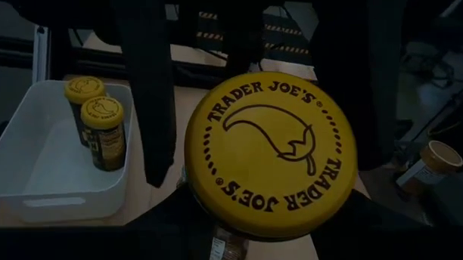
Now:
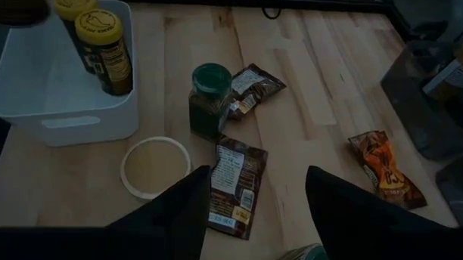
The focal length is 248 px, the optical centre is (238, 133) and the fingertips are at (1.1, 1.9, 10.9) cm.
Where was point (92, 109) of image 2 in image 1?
[80, 192]
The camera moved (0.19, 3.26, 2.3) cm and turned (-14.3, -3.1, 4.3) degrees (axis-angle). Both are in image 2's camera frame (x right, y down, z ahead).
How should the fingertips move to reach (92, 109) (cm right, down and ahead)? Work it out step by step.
Match in image 1: (80, 192)
Lens distortion: small
Without the rotation = (80, 192) rotated by (14.3, 3.1, -4.3) degrees = (105, 139)
Parallax in y = 139 - 109 = 30 px
Pixels from centre = 139 - 133 = 6 px
Depth = (focal length * move down - pixels from centre * move ahead) / parallax = (248 * 3.26 - 6 * 2.3) / 30 = (808.48 - 13.8) / 30 = 794.68 / 30 = 26.5 cm
Right of the camera ~ -15.8 cm
Down from the camera ~ -2.5 cm
From the fingertips = (right, down, depth) - fingertips = (-15.8, -2.5, 26.5) - (1.1, 1.9, 10.9) = (-16.9, -4.4, 15.6) cm
Between the fingers? no
